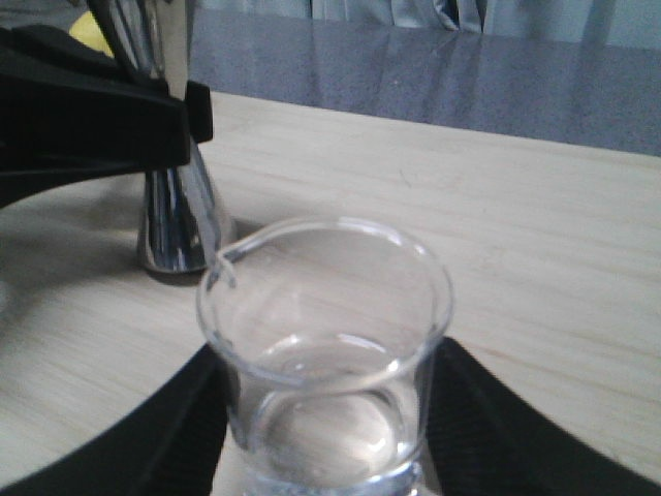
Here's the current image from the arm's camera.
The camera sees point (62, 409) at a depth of 149 millimeters.
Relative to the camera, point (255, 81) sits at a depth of 471 millimeters.
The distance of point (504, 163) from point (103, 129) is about 198 millimeters.
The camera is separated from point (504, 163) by 272 millimeters.
